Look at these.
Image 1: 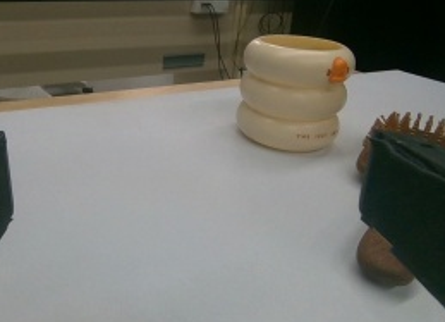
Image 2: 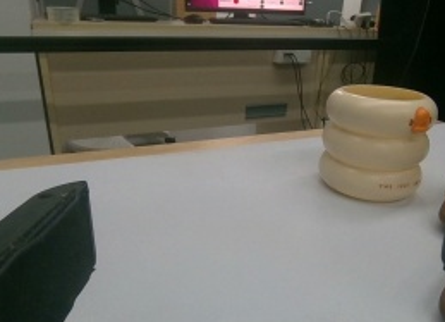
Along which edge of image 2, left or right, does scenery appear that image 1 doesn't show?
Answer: left
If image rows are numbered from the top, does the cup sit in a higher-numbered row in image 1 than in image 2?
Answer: no
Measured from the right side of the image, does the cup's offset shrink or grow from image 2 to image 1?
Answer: grow
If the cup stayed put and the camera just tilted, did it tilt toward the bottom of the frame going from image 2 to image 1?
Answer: yes
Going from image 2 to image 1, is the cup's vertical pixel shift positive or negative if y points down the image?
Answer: negative
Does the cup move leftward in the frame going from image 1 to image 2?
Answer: no
